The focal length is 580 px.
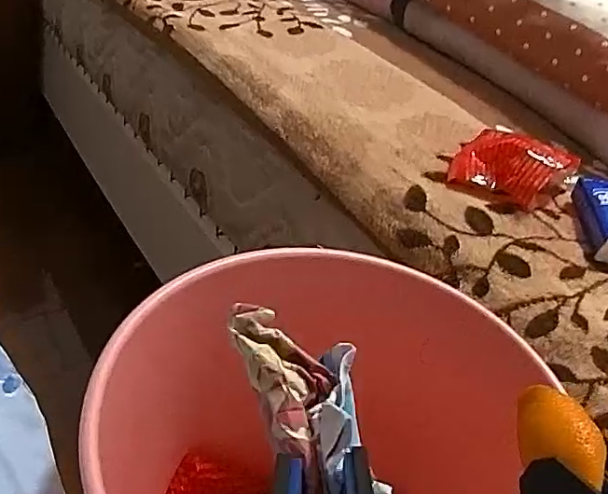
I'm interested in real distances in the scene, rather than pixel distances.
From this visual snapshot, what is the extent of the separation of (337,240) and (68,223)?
0.760 m

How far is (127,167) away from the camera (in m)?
0.846

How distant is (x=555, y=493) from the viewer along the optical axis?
0.484ft

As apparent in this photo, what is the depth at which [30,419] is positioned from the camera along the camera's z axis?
25.0 cm

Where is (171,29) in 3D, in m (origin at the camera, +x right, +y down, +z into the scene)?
(-0.156, -0.260, 0.633)

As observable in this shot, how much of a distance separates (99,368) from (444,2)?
1.882 feet

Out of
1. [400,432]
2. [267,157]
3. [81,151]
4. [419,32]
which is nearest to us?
[400,432]

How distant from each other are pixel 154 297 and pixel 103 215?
0.917m

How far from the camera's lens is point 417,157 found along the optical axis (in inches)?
17.79

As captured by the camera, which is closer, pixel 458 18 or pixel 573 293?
pixel 573 293

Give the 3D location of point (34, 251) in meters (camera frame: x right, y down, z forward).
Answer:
(-0.499, -0.004, 0.988)

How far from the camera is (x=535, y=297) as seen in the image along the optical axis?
0.359 metres

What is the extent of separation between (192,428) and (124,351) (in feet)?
0.360

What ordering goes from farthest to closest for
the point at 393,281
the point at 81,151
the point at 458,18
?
the point at 81,151 → the point at 458,18 → the point at 393,281

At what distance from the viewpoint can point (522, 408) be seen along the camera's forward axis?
175 mm

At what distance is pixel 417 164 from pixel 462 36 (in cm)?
27.0

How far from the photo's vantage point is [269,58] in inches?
22.40

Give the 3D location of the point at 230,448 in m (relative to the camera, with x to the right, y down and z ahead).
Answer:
(-0.048, 0.128, 0.350)

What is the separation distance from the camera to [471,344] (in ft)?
0.979

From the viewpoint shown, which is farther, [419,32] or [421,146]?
[419,32]

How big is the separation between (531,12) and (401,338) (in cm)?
40.6

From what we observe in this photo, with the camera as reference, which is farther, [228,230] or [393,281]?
[228,230]

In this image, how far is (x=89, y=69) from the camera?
2.967 ft
